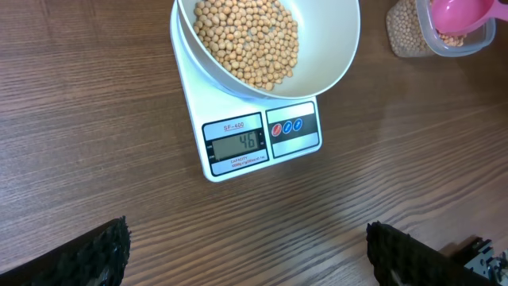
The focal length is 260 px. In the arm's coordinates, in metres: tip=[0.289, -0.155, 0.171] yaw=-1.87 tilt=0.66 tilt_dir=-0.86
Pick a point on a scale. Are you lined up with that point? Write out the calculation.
Scale: at (255, 132)
Going straight down, the gripper lands at: (185, 190)
Error right in the image ≈ 0.068 m
Error up in the image ≈ 0.062 m
Image right, in the arm's axes = (cos(yaw), sin(yaw)) = (cos(-1.87), sin(-1.87)) = (-0.295, -0.956)
Image up, in the arm's axes = (-sin(yaw), cos(yaw)) = (0.956, -0.295)
Move = error right · image right + error up · image up = 0.068 · (-0.295, -0.956) + 0.062 · (0.956, -0.295) = (0.039, -0.083) m
Target = tip + move = (0.289, -0.155) + (0.039, -0.083) = (0.328, -0.238) m
Distance to move = √(0.039² + (-0.083)²) = 0.092 m
Lined up (within 0.02 m)? 0.092 ≥ 0.02, so no
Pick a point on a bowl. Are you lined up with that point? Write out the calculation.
Bowl: at (327, 18)
Going straight down, the gripper lands at: (185, 190)
Error right in the image ≈ 0.125 m
Error up in the image ≈ 0.176 m
Image right, in the arm's axes = (cos(yaw), sin(yaw)) = (cos(-1.87), sin(-1.87)) = (-0.295, -0.956)
Image up, in the arm's axes = (-sin(yaw), cos(yaw)) = (0.956, -0.295)
Move = error right · image right + error up · image up = 0.125 · (-0.295, -0.956) + 0.176 · (0.956, -0.295) = (0.131, -0.171) m
Target = tip + move = (0.289, -0.155) + (0.131, -0.171) = (0.420, -0.326) m
Distance to move = √(0.131² + (-0.171)²) = 0.215 m
Lined up (within 0.02 m)? 0.215 ≥ 0.02, so no
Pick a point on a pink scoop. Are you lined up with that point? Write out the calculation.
Pink scoop: at (459, 15)
Going straight down, the gripper lands at: (185, 190)
Error right in the image ≈ 0.361 m
Error up in the image ≈ 0.241 m
Image right, in the arm's axes = (cos(yaw), sin(yaw)) = (cos(-1.87), sin(-1.87)) = (-0.295, -0.956)
Image up, in the arm's axes = (-sin(yaw), cos(yaw)) = (0.956, -0.295)
Move = error right · image right + error up · image up = 0.361 · (-0.295, -0.956) + 0.241 · (0.956, -0.295) = (0.124, -0.416) m
Target = tip + move = (0.289, -0.155) + (0.124, -0.416) = (0.413, -0.571) m
Distance to move = √(0.124² + (-0.416)²) = 0.434 m
Lined up (within 0.02 m)? 0.434 ≥ 0.02, so no
